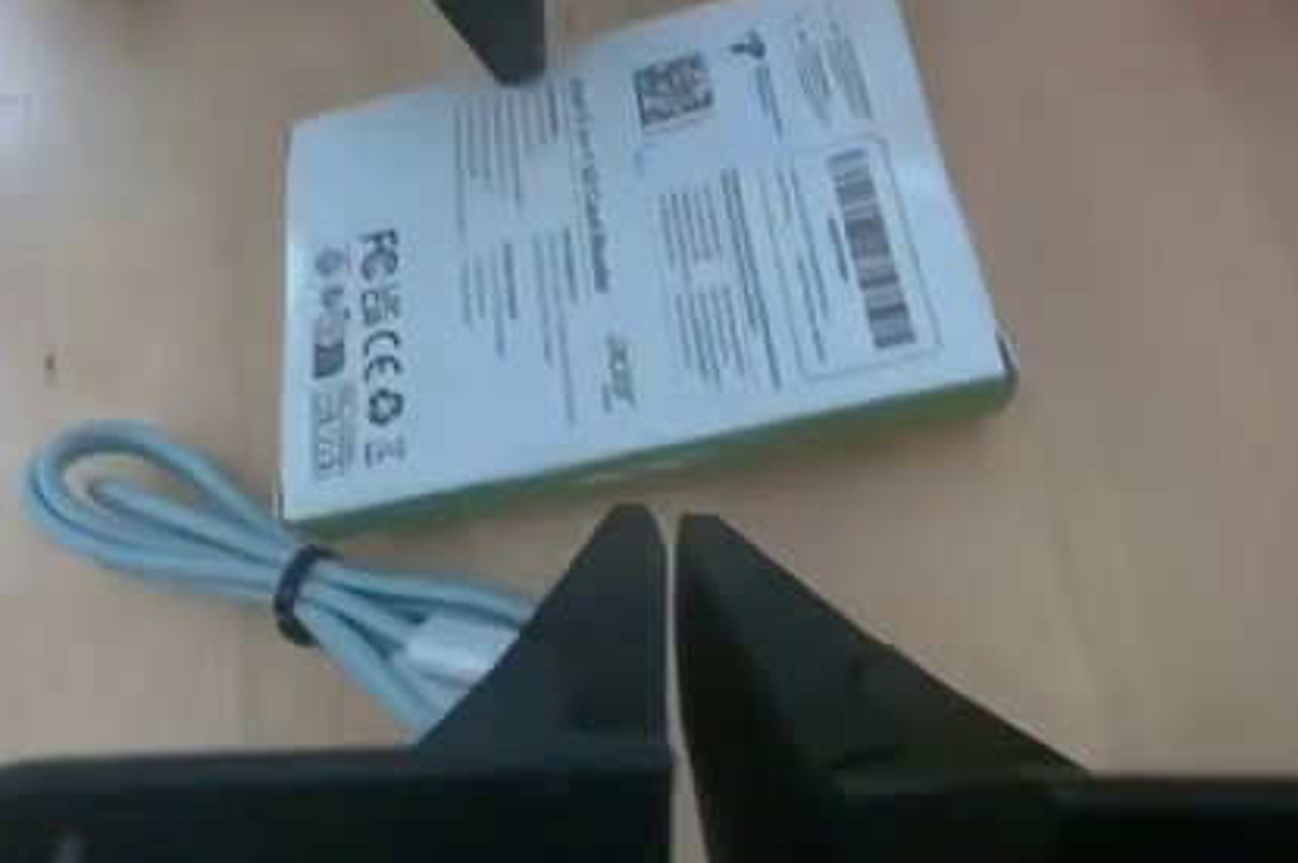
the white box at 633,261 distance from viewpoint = 17 centimeters
